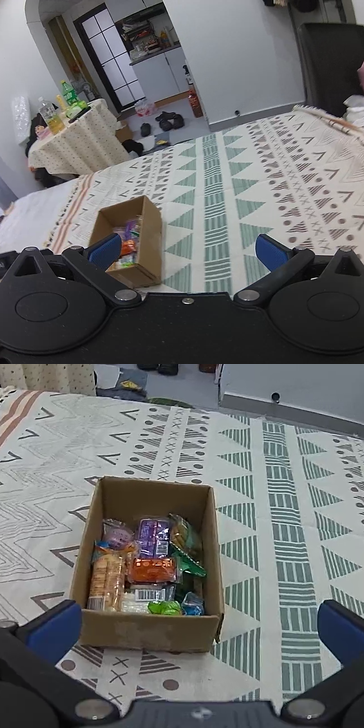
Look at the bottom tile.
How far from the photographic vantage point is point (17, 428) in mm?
674

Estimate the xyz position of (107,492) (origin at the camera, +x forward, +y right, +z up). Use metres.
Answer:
(0.469, -0.099, 0.070)

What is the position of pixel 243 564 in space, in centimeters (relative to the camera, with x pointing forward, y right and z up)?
(51.0, 8.6, -2.7)

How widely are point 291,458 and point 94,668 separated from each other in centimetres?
55.5

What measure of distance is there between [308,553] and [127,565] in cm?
28.5

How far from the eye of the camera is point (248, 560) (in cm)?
51.6

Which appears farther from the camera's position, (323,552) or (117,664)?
(323,552)

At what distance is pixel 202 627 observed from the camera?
0.352 meters

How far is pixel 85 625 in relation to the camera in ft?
1.140

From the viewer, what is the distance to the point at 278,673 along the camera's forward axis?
41.0 cm

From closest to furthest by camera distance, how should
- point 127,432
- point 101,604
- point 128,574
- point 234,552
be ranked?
point 101,604, point 128,574, point 234,552, point 127,432

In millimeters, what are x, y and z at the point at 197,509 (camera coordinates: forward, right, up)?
(487, 21, 49)

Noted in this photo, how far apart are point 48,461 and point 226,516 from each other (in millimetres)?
333

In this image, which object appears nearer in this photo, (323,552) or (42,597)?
(42,597)

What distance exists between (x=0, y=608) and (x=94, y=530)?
160mm

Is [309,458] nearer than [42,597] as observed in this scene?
No

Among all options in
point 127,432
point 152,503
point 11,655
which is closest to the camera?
point 11,655

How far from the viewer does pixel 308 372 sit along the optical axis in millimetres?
1537

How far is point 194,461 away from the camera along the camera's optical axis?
665 mm

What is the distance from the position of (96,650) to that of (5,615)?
123 millimetres

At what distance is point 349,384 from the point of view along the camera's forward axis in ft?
5.038

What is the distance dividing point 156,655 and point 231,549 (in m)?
0.198

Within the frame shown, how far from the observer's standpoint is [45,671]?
74 mm
